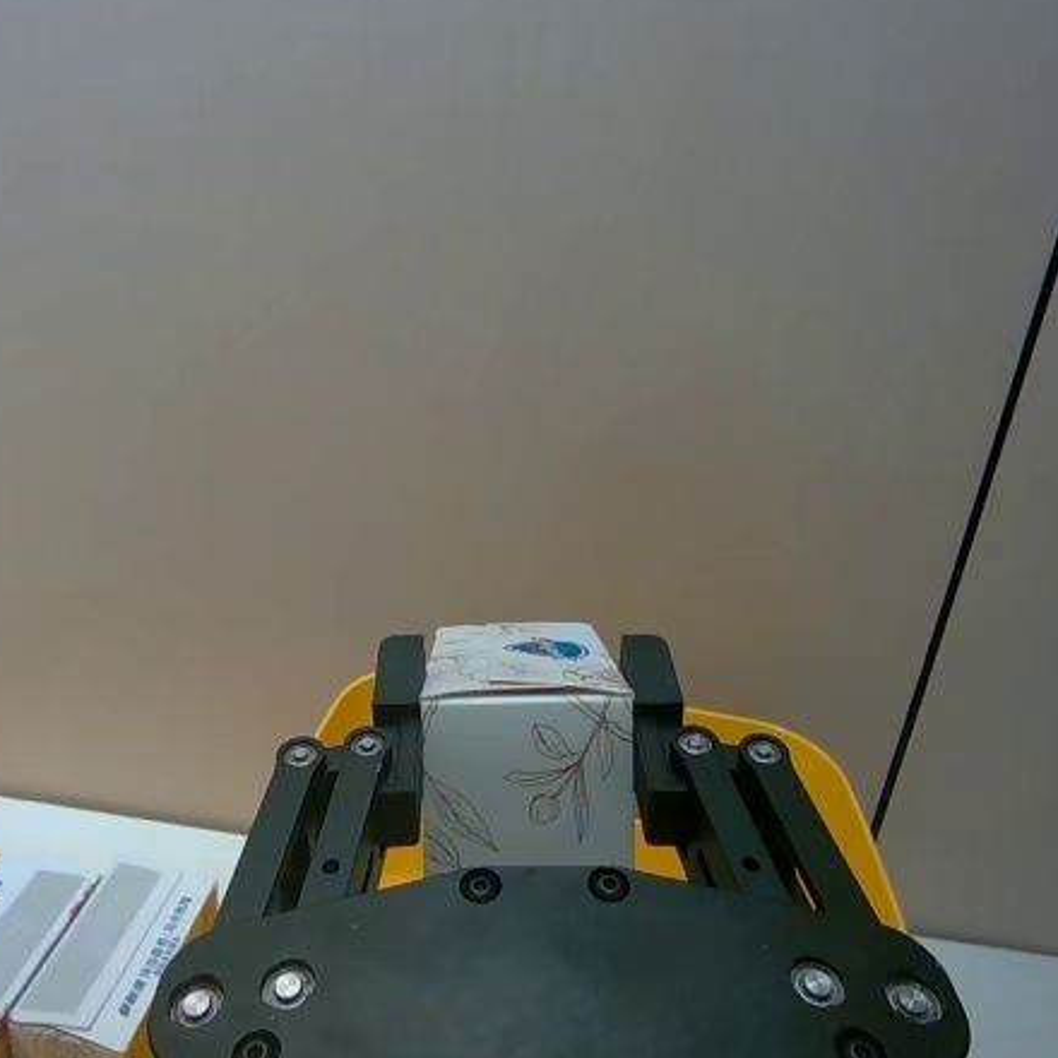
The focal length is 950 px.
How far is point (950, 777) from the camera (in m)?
0.41
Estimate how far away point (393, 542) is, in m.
0.40
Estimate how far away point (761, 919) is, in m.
0.11
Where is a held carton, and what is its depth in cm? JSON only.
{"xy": [525, 753], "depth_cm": 15.7}
